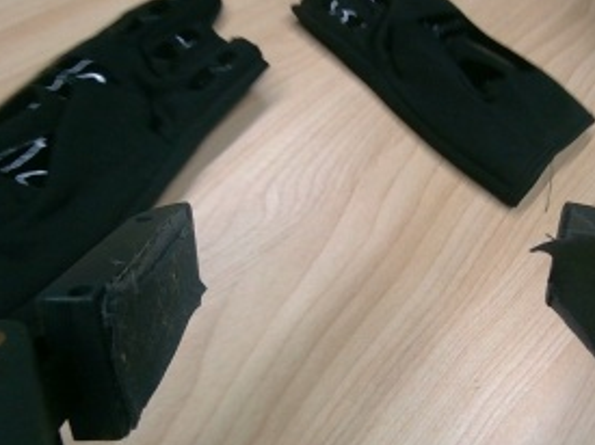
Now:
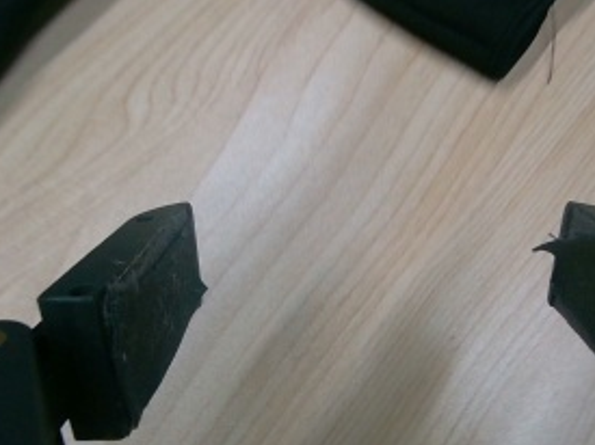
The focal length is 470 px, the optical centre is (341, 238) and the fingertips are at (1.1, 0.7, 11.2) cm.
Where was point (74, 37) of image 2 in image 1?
[228, 146]
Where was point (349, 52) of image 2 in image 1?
[414, 176]
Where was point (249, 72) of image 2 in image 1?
[347, 183]
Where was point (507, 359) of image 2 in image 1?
[510, 397]
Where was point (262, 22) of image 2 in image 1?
[356, 147]
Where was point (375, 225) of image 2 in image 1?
[428, 300]
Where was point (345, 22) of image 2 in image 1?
[411, 154]
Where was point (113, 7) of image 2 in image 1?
[254, 126]
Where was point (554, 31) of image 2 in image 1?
[552, 174]
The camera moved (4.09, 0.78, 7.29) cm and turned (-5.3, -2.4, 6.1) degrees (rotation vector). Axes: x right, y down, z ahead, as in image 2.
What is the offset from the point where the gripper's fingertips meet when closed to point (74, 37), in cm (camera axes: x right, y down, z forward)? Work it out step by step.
Same point in image 1: (228, 146)
Lens distortion: small
Corrected for the turn = (228, 146) rotated by (5.3, 2.4, -6.1) degrees = (235, 113)
Shift in x = 235 - 74 = 161 px
Pixels from centre = 235 - 341 = -106 px
Depth = (focal length × move right - pixels from centre × move ahead) / shift = (470 × 4.09 - (-106) × 7.29) / 161 = (1922.3 - (-772.74)) / 161 = 2695.04 / 161 = 16.7 cm
Right of the camera = (x - centre x) × depth / focal length = (74 - 341) × 16.7 / 470 = -9.5 cm
Down from the camera = (y - centre y) × depth / focal length = (37 - 238) × 16.7 / 470 = -7.1 cm
From the fingertips = (right, down, depth) - fingertips = (-9.5, -7.1, 16.7) - (1.1, 0.7, 11.2) = (-10.6, -7.8, 5.5) cm
If I closed now, would that point be between the fingertips? no
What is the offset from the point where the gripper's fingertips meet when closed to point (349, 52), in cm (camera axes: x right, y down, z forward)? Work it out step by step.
Same point in image 1: (414, 176)
Lens distortion: small
Corrected for the turn = (414, 176) rotated by (5.3, 2.4, -6.1) degrees = (426, 122)
Shift in x = 426 - 349 = 77 px
Pixels from centre = 426 - 341 = 85 px
Depth = (focal length × move right - pixels from centre × move ahead) / shift = (470 × 4.09 - 85 × 7.29) / 77 = (1922.3 - 619.65) / 77 = 1302.65 / 77 = 16.9 cm
Right of the camera = (x - centre x) × depth / focal length = (349 - 341) × 16.9 / 470 = 0.3 cm
Down from the camera = (y - centre y) × depth / focal length = (52 - 238) × 16.9 / 470 = -6.7 cm
From the fingertips = (right, down, depth) - fingertips = (0.3, -6.7, 16.9) - (1.1, 0.7, 11.2) = (-0.8, -7.4, 5.7) cm
If I closed now, would that point be between the fingertips? no
